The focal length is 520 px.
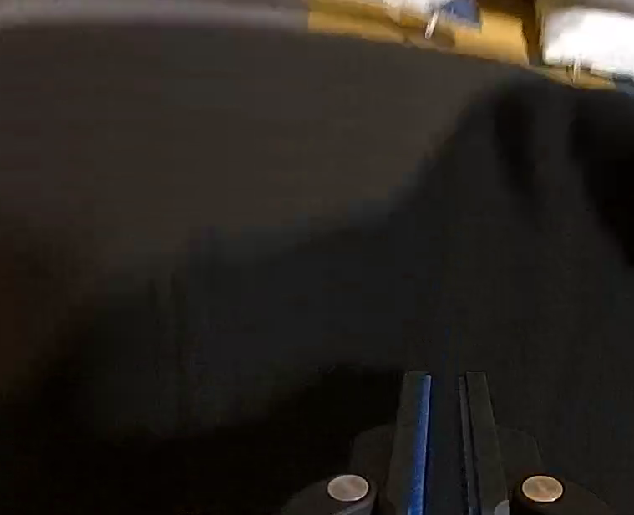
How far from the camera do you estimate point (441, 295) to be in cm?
17.1

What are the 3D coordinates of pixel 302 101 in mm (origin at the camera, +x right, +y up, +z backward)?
(-7, 61, -199)

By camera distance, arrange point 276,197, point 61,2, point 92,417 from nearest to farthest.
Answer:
point 92,417, point 276,197, point 61,2

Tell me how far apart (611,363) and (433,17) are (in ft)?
1.369

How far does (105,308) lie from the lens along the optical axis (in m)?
0.156

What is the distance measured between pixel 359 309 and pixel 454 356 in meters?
0.035

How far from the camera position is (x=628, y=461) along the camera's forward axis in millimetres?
147

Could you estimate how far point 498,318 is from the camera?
0.555 ft

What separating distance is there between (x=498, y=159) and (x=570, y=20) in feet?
1.373

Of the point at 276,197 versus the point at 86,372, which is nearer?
the point at 86,372

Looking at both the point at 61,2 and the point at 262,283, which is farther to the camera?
the point at 61,2

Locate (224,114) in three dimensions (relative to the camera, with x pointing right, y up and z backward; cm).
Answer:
(-3.7, 5.4, -19.2)

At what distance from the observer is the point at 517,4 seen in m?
0.543

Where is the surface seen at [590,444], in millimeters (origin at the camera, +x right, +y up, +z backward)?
(90, -66, -150)

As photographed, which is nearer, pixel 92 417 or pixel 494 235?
pixel 92 417

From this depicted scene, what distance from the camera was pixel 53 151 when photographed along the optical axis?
0.577ft

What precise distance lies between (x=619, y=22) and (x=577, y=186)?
1.420 feet

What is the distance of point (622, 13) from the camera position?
0.467 m

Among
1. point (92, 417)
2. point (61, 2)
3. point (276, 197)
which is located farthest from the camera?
point (61, 2)

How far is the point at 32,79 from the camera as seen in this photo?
0.615 feet

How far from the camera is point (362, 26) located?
0.490 m

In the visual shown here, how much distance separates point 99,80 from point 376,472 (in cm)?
18.3

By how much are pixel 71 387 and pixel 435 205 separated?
0.142 metres
